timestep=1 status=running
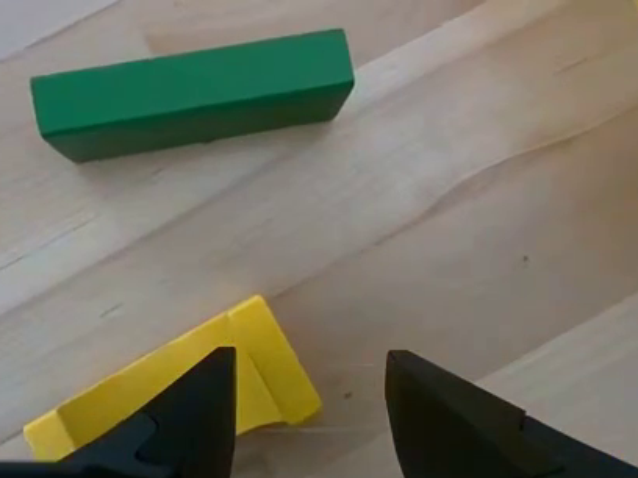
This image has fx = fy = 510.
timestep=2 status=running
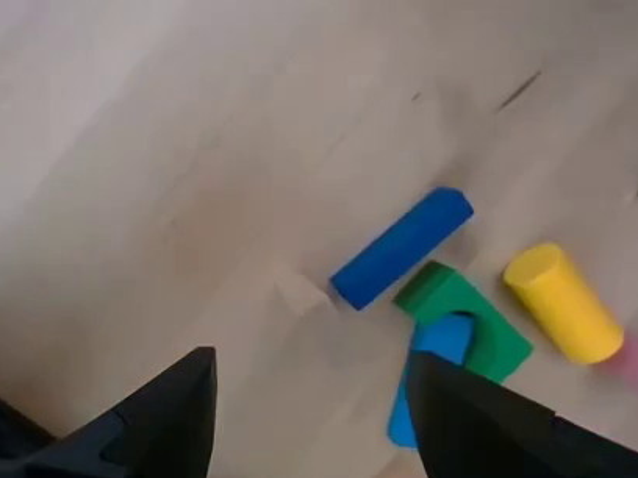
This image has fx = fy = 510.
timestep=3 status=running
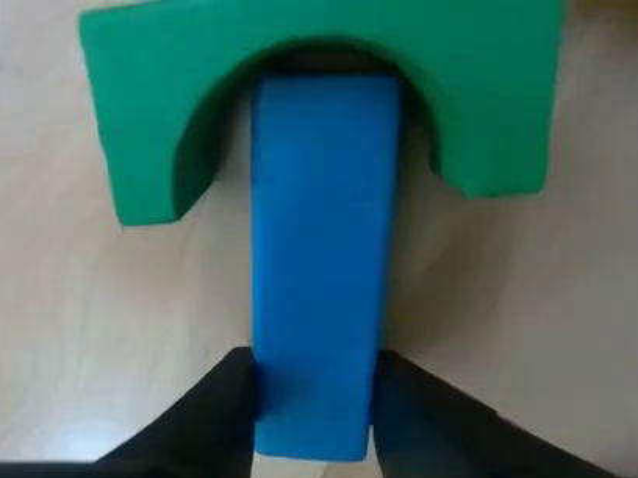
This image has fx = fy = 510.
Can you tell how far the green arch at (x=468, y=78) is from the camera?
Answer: 6.8 cm
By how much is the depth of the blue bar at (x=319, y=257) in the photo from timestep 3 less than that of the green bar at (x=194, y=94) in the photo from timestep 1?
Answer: 2.9 cm
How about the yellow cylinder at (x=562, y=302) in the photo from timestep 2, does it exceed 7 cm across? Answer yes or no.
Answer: No
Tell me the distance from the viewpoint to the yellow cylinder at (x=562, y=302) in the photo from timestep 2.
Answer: 24.4 cm
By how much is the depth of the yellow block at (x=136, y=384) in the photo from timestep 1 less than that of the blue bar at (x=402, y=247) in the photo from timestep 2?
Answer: 11.8 cm
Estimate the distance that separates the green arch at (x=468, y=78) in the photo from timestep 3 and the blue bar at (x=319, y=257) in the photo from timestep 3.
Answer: 3.6 cm
